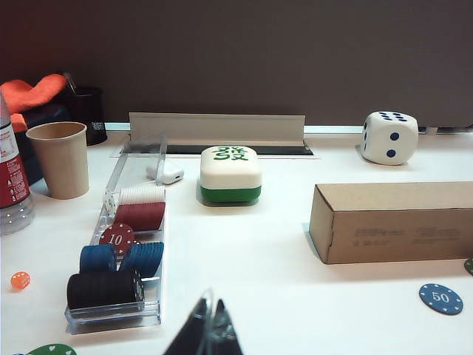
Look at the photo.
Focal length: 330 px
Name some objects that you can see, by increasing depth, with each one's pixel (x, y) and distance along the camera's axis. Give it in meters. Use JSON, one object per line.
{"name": "orange die", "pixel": [20, 280], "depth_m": 0.321}
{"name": "blue poker chip", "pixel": [440, 298], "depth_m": 0.327}
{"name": "brown cardboard box", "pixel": [355, 222], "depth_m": 0.350}
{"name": "red poker chip", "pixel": [120, 235], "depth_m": 0.370}
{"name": "red poker chip", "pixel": [149, 216], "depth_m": 0.389}
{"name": "plastic bottle", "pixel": [16, 204], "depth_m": 0.395}
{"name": "brown paper cup", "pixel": [60, 148], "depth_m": 0.438}
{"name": "clear plastic chip tray", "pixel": [130, 169], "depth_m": 0.557}
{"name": "white die", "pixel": [388, 137], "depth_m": 0.601}
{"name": "black mesh pen holder", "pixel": [85, 106], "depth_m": 0.637}

